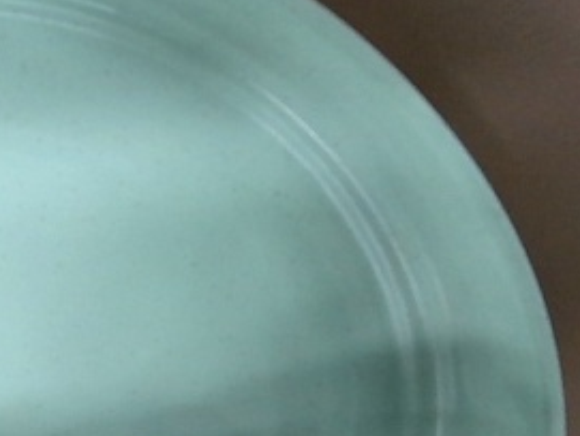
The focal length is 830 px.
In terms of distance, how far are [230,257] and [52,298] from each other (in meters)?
0.03

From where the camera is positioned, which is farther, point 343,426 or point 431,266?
point 343,426

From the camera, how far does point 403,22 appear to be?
13.5cm

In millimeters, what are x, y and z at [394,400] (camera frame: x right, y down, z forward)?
(18, 33, 150)

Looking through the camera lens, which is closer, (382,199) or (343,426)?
(382,199)

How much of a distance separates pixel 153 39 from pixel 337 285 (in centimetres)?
5.1

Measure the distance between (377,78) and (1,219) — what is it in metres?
0.07

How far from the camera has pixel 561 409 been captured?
130 millimetres

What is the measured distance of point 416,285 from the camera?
5.41 inches

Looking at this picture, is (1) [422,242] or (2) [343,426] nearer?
(1) [422,242]

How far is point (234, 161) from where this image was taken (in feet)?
0.44

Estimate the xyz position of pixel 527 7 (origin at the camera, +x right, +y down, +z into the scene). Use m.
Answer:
(0.036, -0.032, 0.135)

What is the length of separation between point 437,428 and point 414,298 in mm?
26

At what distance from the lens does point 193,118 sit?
0.433 feet

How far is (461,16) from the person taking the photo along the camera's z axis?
135 mm

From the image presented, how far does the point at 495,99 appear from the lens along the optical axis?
5.51 inches

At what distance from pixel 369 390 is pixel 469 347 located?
2.2cm

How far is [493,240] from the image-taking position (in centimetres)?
12.3

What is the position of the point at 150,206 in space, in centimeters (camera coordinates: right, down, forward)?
(-2.4, -0.2, 13.9)

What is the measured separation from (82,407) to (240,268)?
0.140 feet

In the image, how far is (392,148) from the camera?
0.401 feet
